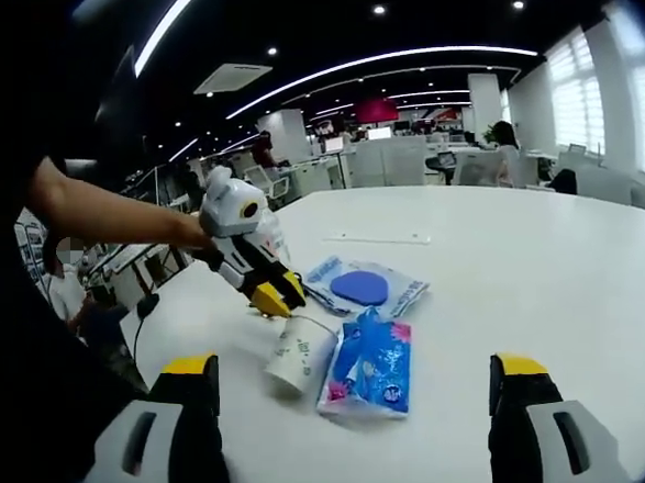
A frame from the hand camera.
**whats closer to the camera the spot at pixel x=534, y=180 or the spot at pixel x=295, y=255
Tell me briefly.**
The spot at pixel x=295, y=255 is in front.

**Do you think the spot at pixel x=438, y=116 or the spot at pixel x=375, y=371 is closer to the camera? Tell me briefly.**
Should be the spot at pixel x=375, y=371.

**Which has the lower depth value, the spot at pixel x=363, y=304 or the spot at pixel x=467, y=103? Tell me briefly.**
It looks like the spot at pixel x=363, y=304 is nearer.

